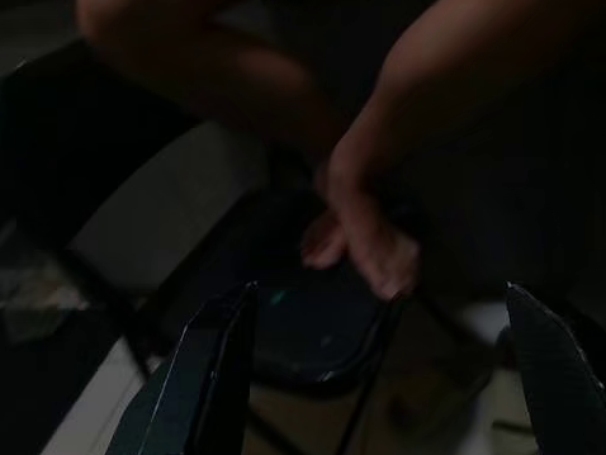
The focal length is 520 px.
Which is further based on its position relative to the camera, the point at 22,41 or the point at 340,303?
the point at 22,41

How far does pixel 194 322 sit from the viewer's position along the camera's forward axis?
0.090 meters

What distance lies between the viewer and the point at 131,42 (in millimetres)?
522

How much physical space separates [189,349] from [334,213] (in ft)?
2.183

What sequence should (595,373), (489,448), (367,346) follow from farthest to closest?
(489,448) → (367,346) → (595,373)

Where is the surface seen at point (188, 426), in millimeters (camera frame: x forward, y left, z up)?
(70, 15, -27)

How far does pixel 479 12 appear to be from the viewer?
0.414 metres

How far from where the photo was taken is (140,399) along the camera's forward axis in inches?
3.02

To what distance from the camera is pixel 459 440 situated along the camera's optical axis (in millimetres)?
832

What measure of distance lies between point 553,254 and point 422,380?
1.073ft

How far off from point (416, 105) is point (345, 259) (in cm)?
26.2

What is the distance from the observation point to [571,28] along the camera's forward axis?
0.399 meters

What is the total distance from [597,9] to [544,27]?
42 millimetres

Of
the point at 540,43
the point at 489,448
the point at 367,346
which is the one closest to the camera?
the point at 540,43

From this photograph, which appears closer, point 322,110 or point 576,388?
point 576,388

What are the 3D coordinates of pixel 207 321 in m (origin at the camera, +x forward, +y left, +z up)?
(0.089, 0.016, -0.016)

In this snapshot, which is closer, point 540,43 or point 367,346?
point 540,43

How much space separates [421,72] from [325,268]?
31.6 cm

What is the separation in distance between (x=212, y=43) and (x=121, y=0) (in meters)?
0.095

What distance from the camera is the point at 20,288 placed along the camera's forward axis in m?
1.289

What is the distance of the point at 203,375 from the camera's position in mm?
77

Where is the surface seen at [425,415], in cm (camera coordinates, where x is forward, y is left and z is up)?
(85.1, -20.5, -31.3)

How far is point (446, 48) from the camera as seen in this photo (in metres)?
0.449
